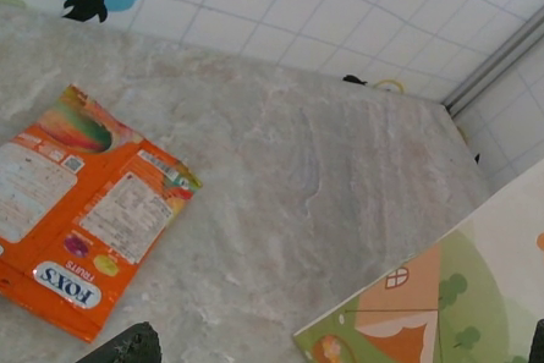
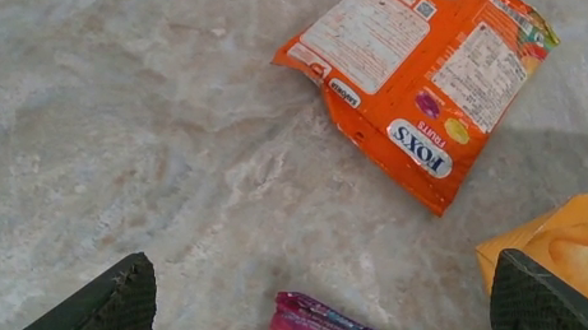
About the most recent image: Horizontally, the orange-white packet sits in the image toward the right.
